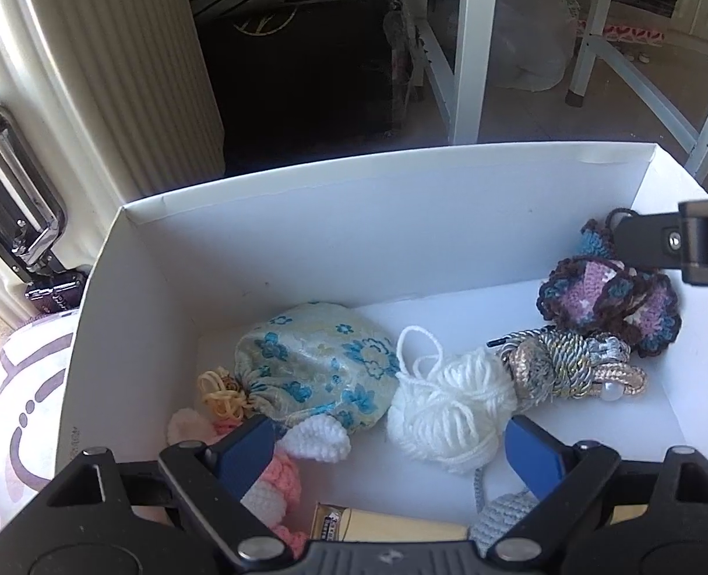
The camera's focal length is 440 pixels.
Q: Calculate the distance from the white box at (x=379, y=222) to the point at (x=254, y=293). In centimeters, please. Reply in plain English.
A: A straight line from the white box at (x=379, y=222) to the point at (x=254, y=293) would be 8.6 centimeters long.
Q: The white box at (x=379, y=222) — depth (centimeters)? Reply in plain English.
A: The z-distance from the camera to the white box at (x=379, y=222) is 22.8 centimeters.
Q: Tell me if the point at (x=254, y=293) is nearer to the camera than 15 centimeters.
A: Nope
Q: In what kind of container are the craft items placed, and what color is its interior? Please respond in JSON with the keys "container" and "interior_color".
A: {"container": "open box", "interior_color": "white"}
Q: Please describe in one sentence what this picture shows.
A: The picture shows a gripper positioned over an open white box holding a ball of white yarn, a floral fabric pouch, a bundle of braided cords and several crocheted items.
